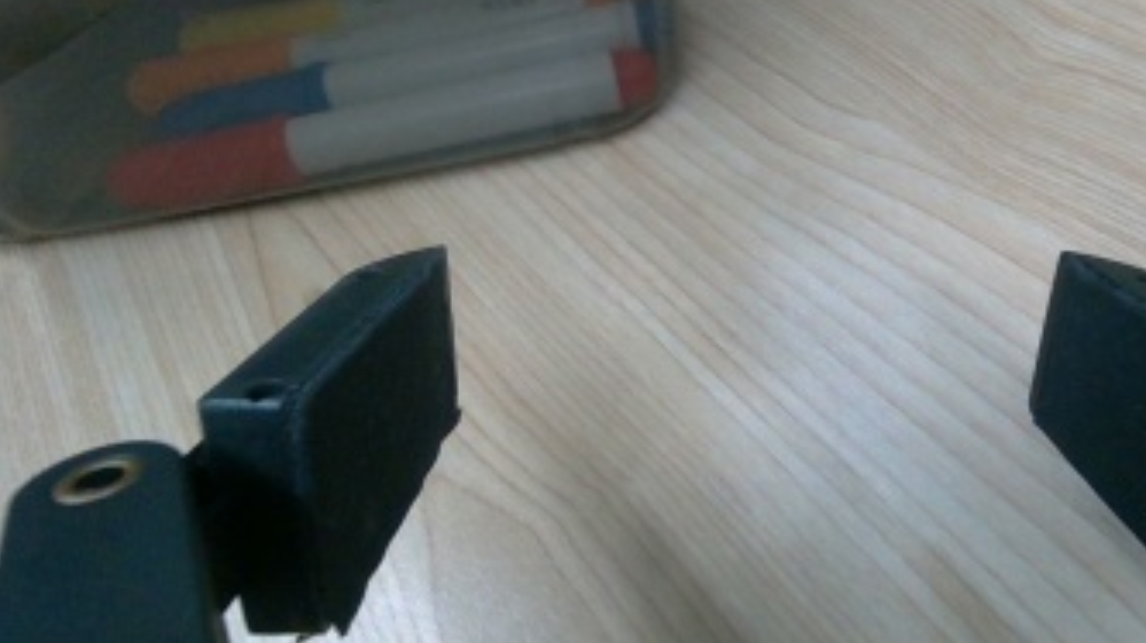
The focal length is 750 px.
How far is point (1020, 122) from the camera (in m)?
0.180
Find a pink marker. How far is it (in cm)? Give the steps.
Location: (259, 159)
Opposite edges: (112, 190), (656, 70)
Span in pixels = √((656 − 112)² + (190 − 70)²) = 557 px
Physical span ≈ 14.1 cm
Distance = focal length × physical span ÷ span in pixels = 750 × 14.1 ÷ 557 = 19.0 cm
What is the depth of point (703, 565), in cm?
12.6
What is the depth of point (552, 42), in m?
0.190
